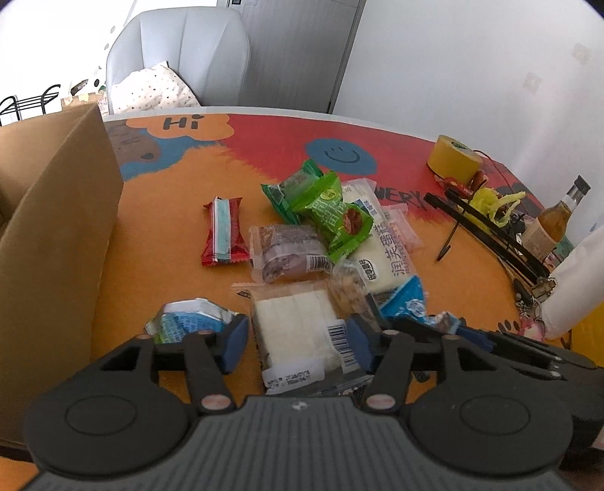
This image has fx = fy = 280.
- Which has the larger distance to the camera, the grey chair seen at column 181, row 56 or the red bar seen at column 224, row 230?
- the grey chair
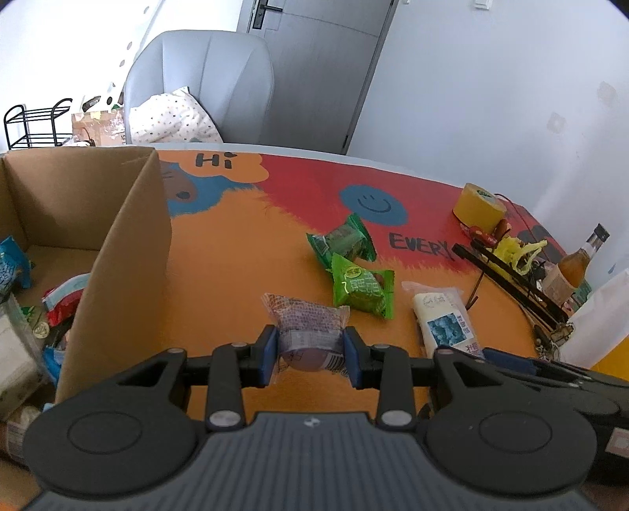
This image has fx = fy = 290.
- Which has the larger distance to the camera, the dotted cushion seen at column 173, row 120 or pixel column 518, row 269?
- the dotted cushion seen at column 173, row 120
